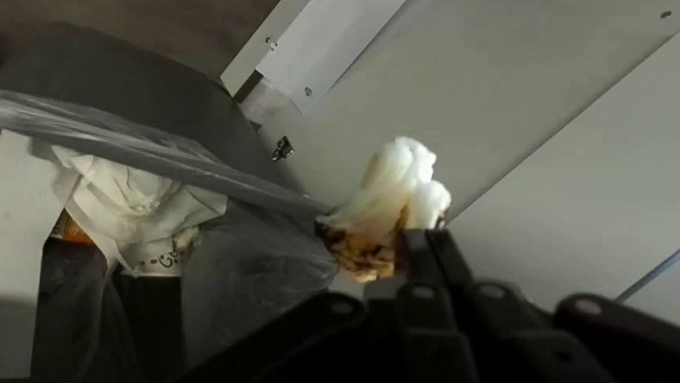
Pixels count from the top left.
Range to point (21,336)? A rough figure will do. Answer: 63 cm
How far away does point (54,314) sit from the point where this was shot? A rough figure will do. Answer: 68 cm
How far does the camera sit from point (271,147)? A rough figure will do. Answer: 89 cm
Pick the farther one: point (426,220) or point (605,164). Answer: point (605,164)
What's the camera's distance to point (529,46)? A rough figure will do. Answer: 64 cm
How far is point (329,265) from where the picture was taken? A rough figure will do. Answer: 59 cm
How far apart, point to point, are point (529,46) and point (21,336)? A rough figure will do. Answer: 65 cm
